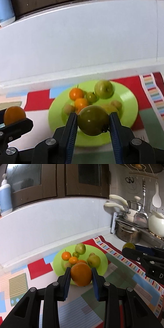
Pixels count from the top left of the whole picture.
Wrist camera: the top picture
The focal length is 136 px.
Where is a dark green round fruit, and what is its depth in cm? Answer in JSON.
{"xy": [92, 120], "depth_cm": 10.9}
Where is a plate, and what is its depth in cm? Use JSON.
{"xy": [130, 101], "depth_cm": 31.8}
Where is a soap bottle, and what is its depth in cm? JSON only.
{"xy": [3, 1], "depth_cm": 29.2}
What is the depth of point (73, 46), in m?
0.378
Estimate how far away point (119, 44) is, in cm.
38.0
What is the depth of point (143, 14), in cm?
33.1
